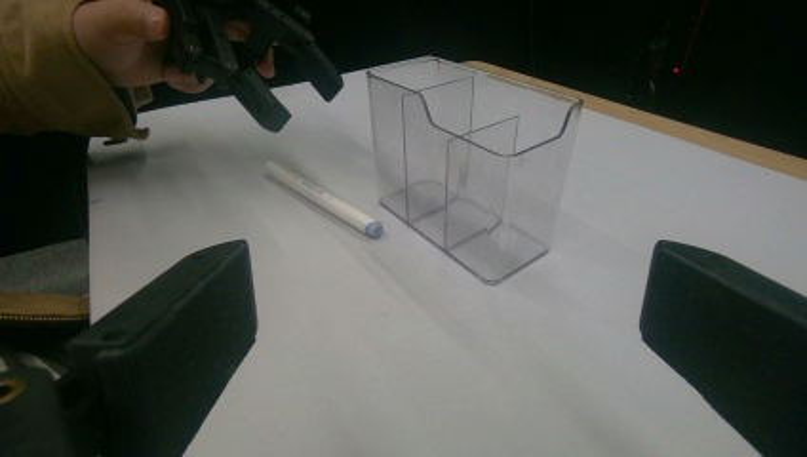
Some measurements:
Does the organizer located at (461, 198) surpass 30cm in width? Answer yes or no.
No.
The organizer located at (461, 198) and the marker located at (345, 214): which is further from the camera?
marker
